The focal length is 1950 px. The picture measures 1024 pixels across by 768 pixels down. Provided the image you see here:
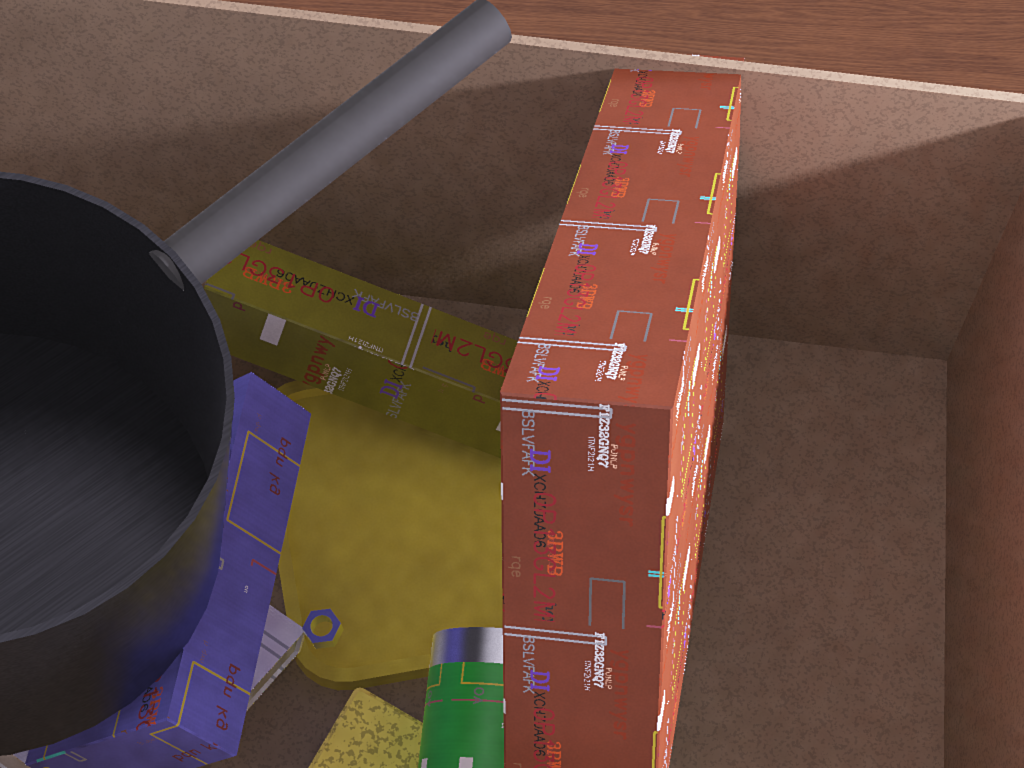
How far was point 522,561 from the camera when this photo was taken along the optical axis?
0.665 m

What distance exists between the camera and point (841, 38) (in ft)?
6.447

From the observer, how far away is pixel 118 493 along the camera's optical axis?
0.817m

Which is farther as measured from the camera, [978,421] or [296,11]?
[978,421]

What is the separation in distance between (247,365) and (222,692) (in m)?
0.272

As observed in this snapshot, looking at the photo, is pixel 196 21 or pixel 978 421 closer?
pixel 196 21

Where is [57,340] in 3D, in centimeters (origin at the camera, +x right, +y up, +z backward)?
(-19.7, 1.9, -84.8)

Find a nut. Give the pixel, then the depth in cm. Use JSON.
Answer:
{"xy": [320, 618], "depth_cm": 92.4}

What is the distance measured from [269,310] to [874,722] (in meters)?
0.354

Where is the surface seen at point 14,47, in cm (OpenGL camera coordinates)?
(-23.3, 15.8, -91.4)

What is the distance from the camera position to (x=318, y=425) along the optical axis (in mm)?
1012

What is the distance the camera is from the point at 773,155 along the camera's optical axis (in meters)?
0.915

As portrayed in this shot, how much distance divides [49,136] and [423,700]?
33.5 centimetres

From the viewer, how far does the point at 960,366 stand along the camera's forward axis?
1.010 meters

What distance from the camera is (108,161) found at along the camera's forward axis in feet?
3.228

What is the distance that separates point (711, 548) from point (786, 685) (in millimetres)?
80

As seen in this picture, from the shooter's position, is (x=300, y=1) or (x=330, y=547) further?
(x=300, y=1)

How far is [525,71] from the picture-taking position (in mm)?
885
